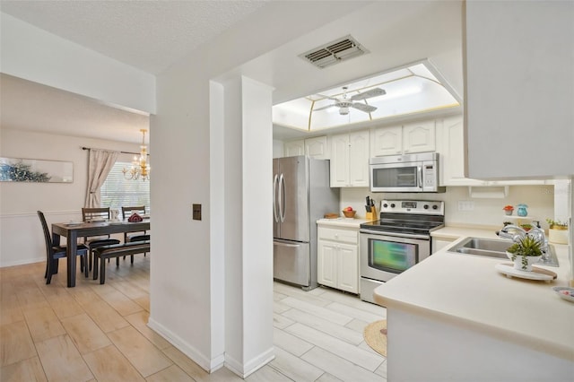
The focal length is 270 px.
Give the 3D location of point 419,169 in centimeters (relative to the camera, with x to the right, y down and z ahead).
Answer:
(152, -25, 315)

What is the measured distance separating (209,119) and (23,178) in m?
4.81

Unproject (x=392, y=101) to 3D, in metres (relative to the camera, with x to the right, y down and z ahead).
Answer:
(1.22, -1.04, 3.19)

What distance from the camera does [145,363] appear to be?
2.03 m

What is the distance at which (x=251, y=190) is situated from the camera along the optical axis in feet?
6.58

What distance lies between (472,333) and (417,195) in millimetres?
2716

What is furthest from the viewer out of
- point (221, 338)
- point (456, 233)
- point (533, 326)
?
point (456, 233)

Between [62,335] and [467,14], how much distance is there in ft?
11.8

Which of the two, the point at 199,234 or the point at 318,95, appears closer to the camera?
the point at 199,234

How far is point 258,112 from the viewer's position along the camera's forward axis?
206 cm

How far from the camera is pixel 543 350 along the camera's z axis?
0.84 meters

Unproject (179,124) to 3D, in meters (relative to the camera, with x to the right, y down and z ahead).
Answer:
(-0.88, -0.55, 2.25)

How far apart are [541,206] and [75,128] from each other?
6490 mm

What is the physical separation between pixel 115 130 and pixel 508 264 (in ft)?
18.1

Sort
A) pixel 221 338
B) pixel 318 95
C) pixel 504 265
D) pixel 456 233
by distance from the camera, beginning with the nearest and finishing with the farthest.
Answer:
pixel 504 265 → pixel 221 338 → pixel 456 233 → pixel 318 95

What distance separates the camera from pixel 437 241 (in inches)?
109

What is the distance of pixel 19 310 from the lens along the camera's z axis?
9.52 ft

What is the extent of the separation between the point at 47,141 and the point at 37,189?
89 cm

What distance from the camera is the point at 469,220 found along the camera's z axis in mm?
3154

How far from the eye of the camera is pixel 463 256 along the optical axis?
1829 millimetres

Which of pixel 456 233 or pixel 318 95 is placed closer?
pixel 456 233

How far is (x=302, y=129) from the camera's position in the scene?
379cm

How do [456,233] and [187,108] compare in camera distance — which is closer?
[187,108]
